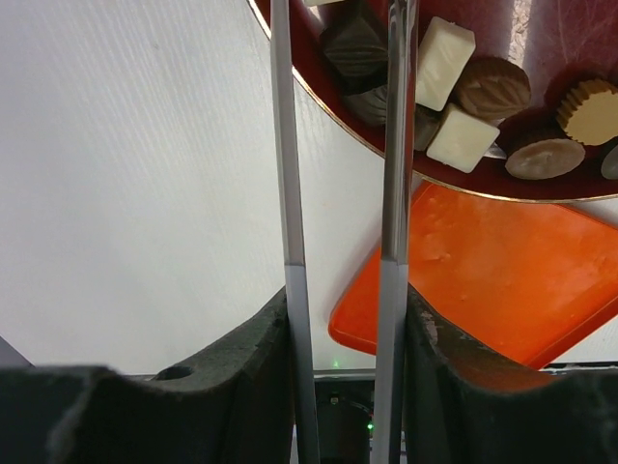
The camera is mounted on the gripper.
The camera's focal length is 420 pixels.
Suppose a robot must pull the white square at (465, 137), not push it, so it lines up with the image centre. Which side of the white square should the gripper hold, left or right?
Left.
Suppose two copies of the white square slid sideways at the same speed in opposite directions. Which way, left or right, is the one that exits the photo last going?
Left.
